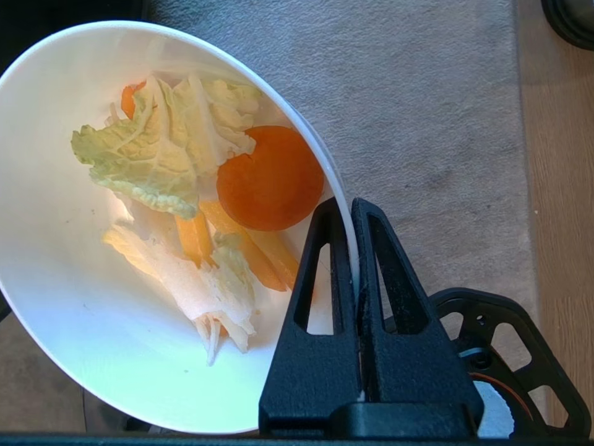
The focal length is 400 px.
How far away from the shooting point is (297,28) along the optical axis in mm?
681

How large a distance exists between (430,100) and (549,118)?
8.68 inches

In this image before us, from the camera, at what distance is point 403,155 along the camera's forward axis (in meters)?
0.721

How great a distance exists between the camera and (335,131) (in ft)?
2.362

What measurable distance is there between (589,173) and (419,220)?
0.325 metres

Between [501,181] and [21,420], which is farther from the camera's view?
[21,420]

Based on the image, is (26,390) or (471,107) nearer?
(471,107)

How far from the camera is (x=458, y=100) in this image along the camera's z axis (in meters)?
0.690

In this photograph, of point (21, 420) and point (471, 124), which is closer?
point (471, 124)

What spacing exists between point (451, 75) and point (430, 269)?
36.1 centimetres

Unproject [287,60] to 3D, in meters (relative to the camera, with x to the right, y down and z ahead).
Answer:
(-0.016, -0.284, 0.695)

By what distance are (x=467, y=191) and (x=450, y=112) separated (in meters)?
0.149

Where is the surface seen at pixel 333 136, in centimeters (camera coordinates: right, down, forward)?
(6.7, -15.6, 71.7)

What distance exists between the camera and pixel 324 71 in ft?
2.282

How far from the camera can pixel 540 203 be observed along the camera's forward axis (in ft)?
2.384

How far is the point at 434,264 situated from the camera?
2.527 feet

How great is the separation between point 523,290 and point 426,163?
0.330 metres

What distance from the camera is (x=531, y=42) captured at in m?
0.660

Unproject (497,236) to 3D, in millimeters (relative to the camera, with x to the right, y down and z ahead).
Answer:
(387, 27, 746)

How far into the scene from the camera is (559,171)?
71.0 centimetres

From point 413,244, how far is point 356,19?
0.418 meters
